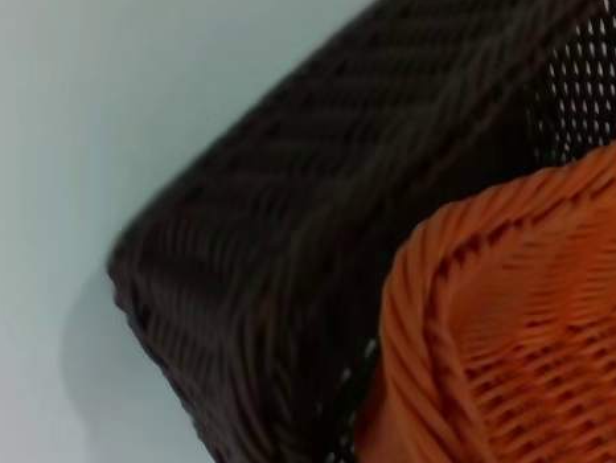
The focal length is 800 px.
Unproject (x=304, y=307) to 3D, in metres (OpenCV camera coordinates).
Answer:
(-0.001, 0.018, 0.194)

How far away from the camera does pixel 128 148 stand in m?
0.26

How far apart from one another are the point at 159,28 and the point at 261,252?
9.4cm

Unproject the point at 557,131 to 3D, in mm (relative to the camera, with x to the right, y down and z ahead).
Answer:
(127, -51, 411)

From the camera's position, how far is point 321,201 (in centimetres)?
21.3

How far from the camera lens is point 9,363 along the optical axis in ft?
0.82

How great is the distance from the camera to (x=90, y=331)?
27.0 cm

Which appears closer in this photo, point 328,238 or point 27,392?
point 328,238

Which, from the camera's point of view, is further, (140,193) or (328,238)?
(140,193)

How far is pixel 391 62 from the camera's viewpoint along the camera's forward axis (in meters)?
0.28

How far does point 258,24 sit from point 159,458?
0.550ft

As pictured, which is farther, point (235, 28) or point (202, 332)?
point (235, 28)

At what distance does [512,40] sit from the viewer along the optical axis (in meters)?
0.24

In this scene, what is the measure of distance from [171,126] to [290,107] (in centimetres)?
4.3

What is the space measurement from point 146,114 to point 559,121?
23.4 cm

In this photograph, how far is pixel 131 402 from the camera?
0.29m

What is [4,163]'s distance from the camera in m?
0.23
